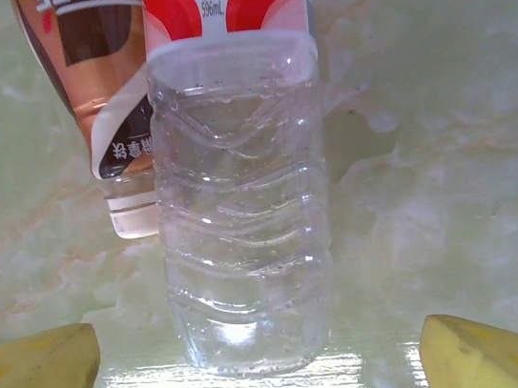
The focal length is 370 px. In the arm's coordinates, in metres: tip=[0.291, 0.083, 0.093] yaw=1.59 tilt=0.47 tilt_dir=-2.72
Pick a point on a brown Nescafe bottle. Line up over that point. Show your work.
Brown Nescafe bottle: at (78, 10)
Spot straight below the gripper: (292, 269)
Offset right in the picture ≈ -0.067 m
Offset up in the picture ≈ 0.103 m
Picture right, in the arm's axes = (cos(yaw), sin(yaw)) = (cos(1.59), sin(1.59)) = (-0.019, 1.000)
Picture up, in the arm's axes = (-sin(yaw), cos(yaw)) = (-1.000, -0.019)
Move = offset right × picture right + offset up × picture up = -0.067 × (-0.019, 1.000) + 0.103 × (-1.000, -0.019) = (-0.102, -0.069) m
Goal = tip + move = (0.291, 0.083) + (-0.102, -0.069) = (0.189, 0.014) m
Distance to move = √((-0.102)² + (-0.069)²) = 0.123 m
Lined up already (within 0.02 m)? 0.123 ≥ 0.02, so no
